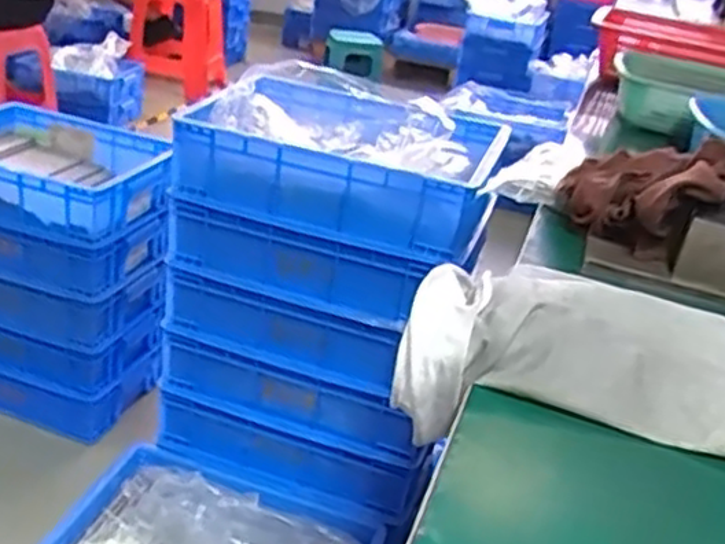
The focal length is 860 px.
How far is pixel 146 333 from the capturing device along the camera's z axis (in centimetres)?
158.2

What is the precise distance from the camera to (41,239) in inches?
53.44

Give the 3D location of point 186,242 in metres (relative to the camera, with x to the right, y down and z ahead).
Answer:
(-0.232, -0.039, 1.121)

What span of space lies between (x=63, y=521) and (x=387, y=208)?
578 millimetres

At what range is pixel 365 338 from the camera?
1088 millimetres

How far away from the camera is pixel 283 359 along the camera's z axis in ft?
3.77

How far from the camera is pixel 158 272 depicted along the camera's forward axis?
1.52 metres

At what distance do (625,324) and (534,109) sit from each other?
2.23 metres

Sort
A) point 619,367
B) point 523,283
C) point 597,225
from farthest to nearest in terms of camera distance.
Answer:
1. point 597,225
2. point 523,283
3. point 619,367

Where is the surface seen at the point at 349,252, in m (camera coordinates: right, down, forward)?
(-0.016, -0.024, 1.047)

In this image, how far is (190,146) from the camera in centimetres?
106.2

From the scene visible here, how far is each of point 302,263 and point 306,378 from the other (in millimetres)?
170

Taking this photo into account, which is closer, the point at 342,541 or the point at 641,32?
the point at 342,541

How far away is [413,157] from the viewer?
1123 mm

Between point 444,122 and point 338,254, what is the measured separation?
232 mm

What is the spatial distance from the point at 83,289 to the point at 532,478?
39.50 inches

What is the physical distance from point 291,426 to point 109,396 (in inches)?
18.88

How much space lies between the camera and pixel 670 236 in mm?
743

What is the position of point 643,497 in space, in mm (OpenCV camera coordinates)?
(172, 138, 543)

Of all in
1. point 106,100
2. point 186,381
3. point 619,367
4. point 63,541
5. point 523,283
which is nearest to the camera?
point 619,367

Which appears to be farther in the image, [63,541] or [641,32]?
[641,32]

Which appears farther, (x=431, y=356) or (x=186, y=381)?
(x=186, y=381)

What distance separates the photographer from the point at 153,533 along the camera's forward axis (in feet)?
3.64
